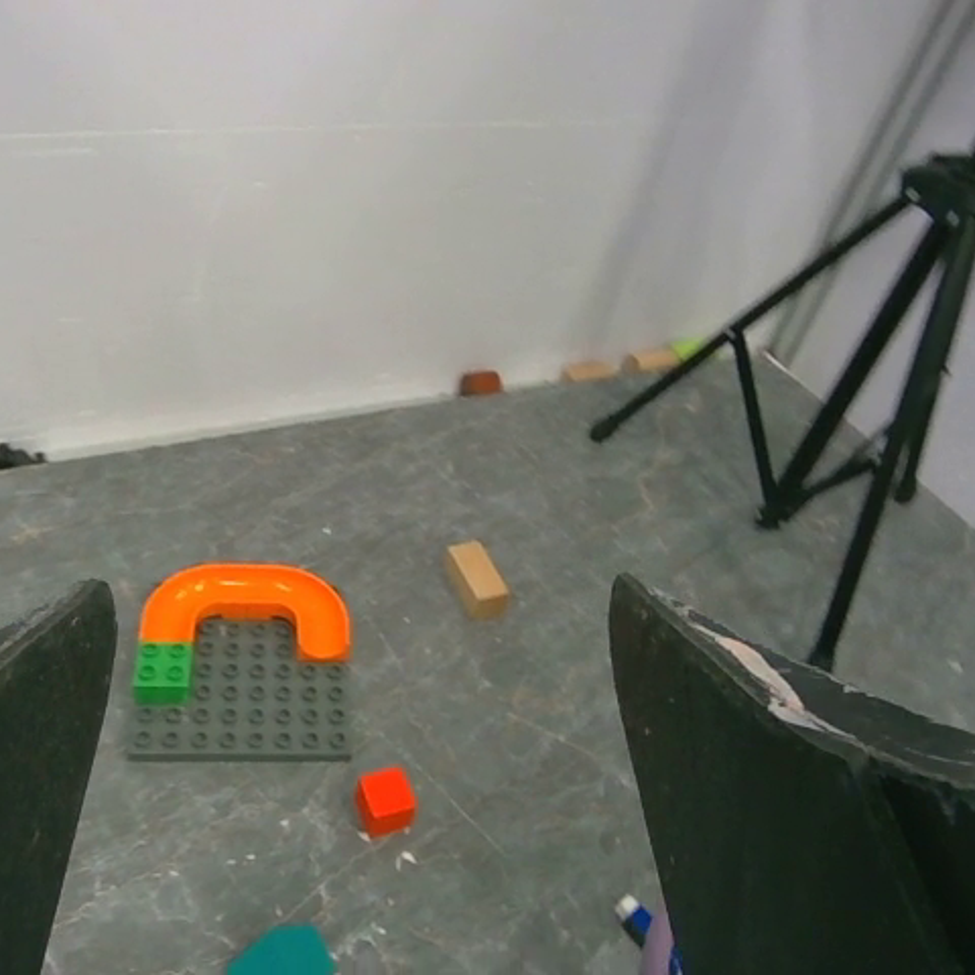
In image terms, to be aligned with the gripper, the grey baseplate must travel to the right.
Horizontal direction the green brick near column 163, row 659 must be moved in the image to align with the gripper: right.
